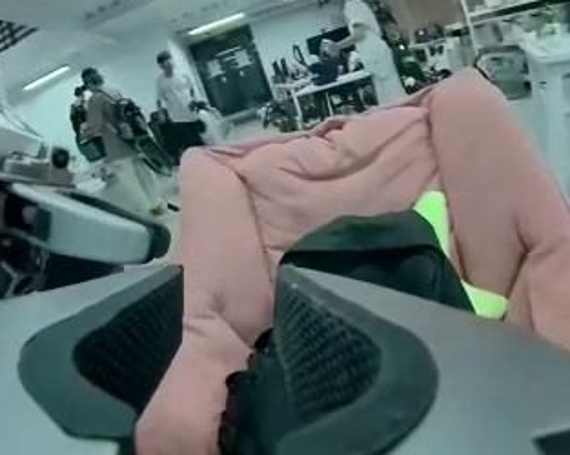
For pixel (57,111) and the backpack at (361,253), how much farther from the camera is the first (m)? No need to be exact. 3.1 metres
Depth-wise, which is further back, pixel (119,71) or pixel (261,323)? pixel (119,71)
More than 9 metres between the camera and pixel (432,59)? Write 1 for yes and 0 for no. 0
